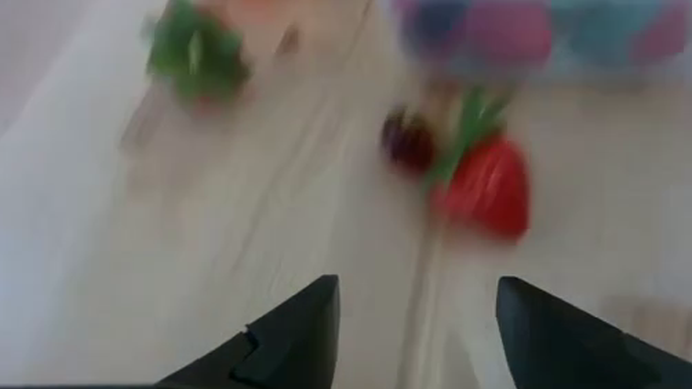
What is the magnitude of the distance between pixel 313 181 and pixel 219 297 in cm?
5.0

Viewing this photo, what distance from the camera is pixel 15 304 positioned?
146 mm

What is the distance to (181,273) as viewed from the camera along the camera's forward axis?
14.8 cm

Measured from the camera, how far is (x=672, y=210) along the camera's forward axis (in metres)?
0.148

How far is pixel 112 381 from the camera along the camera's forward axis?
0.133 meters

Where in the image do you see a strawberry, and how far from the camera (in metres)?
(488, 193), 0.129 metres

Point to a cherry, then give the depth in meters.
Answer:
(408, 140), 0.152 meters

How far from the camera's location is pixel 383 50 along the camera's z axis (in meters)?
0.191

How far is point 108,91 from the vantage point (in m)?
0.187

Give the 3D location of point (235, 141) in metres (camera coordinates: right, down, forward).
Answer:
(-0.041, -0.020, 0.172)

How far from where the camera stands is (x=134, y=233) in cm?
15.6

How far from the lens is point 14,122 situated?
0.596 ft

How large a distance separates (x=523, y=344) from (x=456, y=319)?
49mm

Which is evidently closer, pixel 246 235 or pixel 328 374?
pixel 328 374

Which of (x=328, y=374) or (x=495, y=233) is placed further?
(x=495, y=233)

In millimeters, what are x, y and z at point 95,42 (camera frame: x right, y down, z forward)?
(-106, -65, 201)

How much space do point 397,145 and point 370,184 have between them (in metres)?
0.017

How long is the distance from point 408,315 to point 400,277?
0.012 metres
